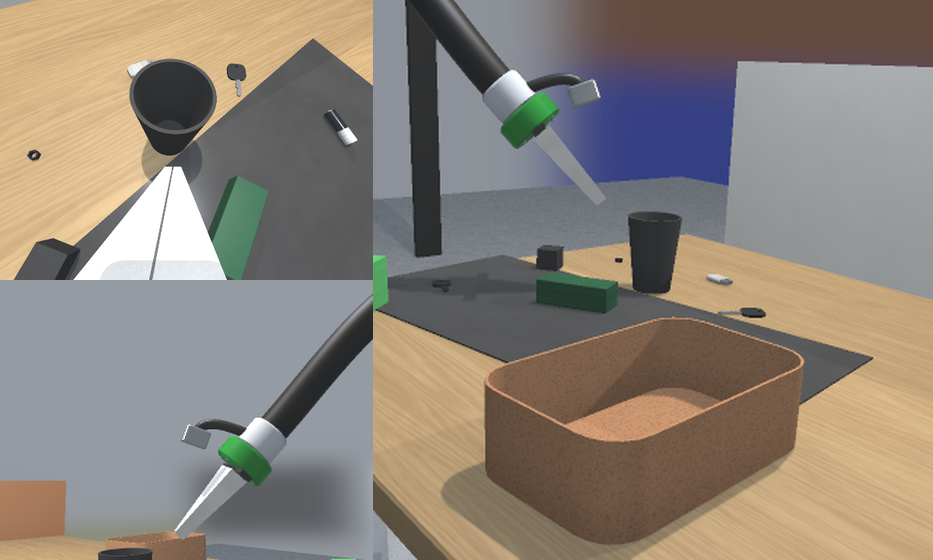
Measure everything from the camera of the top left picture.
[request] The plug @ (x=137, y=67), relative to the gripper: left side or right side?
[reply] It's left for the plug @ (x=137, y=67).
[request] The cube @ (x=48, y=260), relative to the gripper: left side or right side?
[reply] It's left for the cube @ (x=48, y=260).
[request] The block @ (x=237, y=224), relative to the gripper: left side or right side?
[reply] It's right for the block @ (x=237, y=224).
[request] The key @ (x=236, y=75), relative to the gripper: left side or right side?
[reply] It's right for the key @ (x=236, y=75).
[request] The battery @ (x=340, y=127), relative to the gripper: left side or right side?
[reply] It's right for the battery @ (x=340, y=127).
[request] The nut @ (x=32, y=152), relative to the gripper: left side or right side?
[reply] It's left for the nut @ (x=32, y=152).
